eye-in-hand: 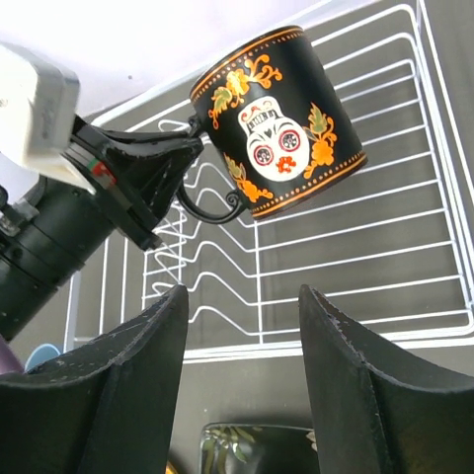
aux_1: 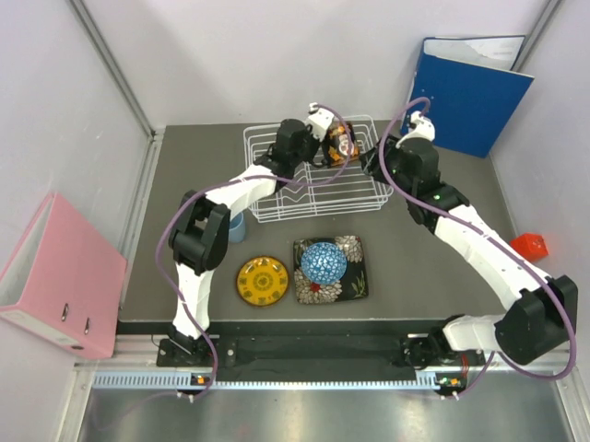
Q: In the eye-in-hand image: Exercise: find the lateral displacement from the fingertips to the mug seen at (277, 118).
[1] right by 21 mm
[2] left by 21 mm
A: 1
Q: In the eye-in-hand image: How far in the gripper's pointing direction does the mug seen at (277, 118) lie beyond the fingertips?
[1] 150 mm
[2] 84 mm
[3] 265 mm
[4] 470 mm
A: 1
